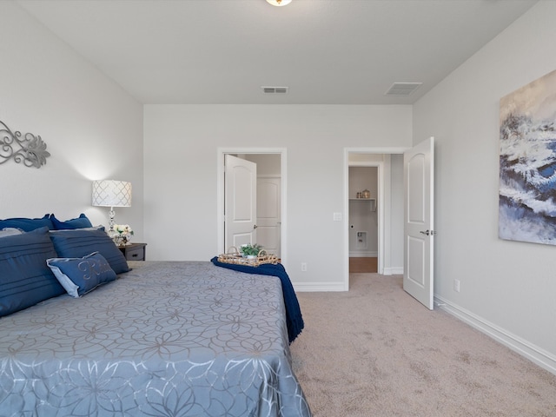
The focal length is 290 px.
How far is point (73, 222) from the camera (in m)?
2.26
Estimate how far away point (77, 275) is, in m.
1.60
